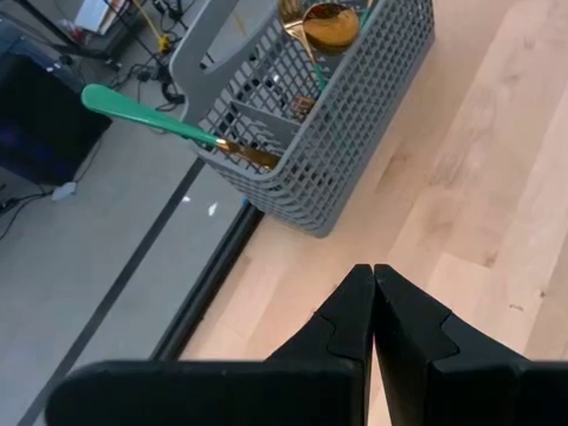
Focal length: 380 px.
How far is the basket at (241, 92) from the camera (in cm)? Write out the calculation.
Physical span ≈ 22.3 cm
Edge pixels: (193, 24), (386, 127)
Span in pixels = √((386 - 193)² + (127 - 24)²) = 219 px
Distance = focal length × physical span / span in pixels = 380 × 22.3 / 219 = 38.7 cm
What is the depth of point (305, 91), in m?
0.434
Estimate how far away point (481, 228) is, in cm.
36.7
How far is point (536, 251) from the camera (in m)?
0.341
